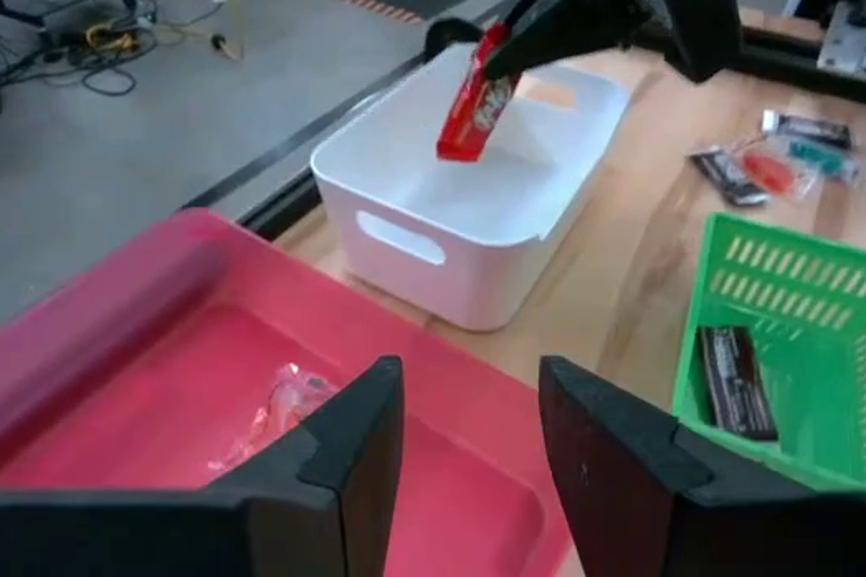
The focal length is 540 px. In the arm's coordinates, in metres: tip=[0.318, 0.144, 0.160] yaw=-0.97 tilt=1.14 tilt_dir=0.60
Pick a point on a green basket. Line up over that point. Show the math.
Green basket: at (837, 306)
Spot straight below the gripper: below the image
Gap right in the image ≈ 0.230 m
Gap up in the image ≈ 0.146 m
Image right, in the arm's axes = (cos(yaw), sin(yaw)) = (cos(-0.97), sin(-0.97)) = (0.565, -0.825)
Image up, in the arm's axes = (-sin(yaw), cos(yaw)) = (0.825, 0.565)
Move = gap right × image right + gap up × image up = 0.230 × (0.565, -0.825) + 0.146 × (0.825, 0.565) = (0.250, -0.107) m
New position = tip + move = (0.318, 0.144) + (0.250, -0.107) = (0.568, 0.037) m
Distance to move = √(0.250² + (-0.107)²) = 0.272 m
Already lined up (within 0.02 m)? 0.272 ≥ 0.02, so no
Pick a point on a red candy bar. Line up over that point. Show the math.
Red candy bar: at (483, 96)
Spot straight below the gripper: below the image
Gap right in the image ≈ 0.026 m
Gap up in the image ≈ 0.243 m
Image right, in the arm's axes = (cos(yaw), sin(yaw)) = (cos(-0.97), sin(-0.97)) = (0.565, -0.825)
Image up, in the arm's axes = (-sin(yaw), cos(yaw)) = (0.825, 0.565)
Move = gap right × image right + gap up × image up = 0.026 × (0.565, -0.825) + 0.243 × (0.825, 0.565) = (0.215, 0.116) m
New position = tip + move = (0.318, 0.144) + (0.215, 0.116) = (0.533, 0.260) m
Distance to move = √(0.215² + 0.116²) = 0.244 m
Already lined up (within 0.02 m)? 0.244 ≥ 0.02, so no
